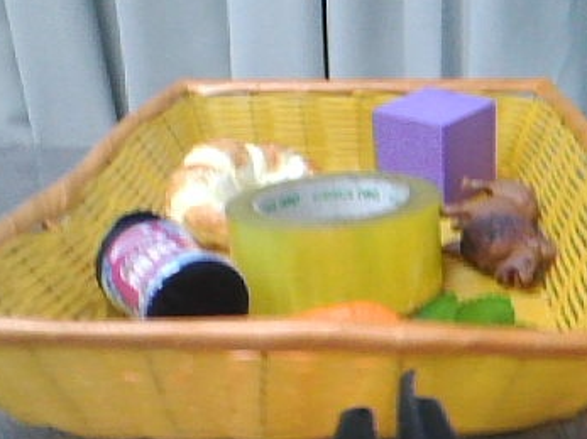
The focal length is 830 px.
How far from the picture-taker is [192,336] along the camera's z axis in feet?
0.89

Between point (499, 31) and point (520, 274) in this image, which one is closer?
point (520, 274)

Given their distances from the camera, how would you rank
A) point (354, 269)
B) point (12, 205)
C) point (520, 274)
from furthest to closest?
point (12, 205), point (520, 274), point (354, 269)

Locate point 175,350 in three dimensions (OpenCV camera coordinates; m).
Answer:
(-0.038, 0.043, 0.274)

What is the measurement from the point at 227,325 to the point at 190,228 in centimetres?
23.0

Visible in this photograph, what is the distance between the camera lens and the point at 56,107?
2.658 feet

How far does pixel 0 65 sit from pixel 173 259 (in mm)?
517

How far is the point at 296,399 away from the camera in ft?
0.95

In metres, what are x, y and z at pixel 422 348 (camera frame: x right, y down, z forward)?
(0.041, 0.042, 0.264)

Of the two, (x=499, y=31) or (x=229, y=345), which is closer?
(x=229, y=345)

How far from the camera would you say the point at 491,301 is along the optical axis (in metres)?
0.30

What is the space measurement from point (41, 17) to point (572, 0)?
470 mm

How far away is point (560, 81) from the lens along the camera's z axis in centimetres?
73.3

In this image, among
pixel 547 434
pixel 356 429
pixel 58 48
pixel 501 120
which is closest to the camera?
pixel 356 429

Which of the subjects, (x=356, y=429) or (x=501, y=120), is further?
(x=501, y=120)

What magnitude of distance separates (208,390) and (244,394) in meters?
0.01

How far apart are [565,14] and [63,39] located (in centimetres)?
44.9

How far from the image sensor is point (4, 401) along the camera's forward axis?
1.022 feet

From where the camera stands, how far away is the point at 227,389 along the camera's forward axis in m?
0.29

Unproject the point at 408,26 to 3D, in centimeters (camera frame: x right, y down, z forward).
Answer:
(10.2, -17.2, 73.8)

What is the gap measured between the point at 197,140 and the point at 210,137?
0.052 feet

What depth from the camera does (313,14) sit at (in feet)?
2.44

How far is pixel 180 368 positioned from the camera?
0.921ft
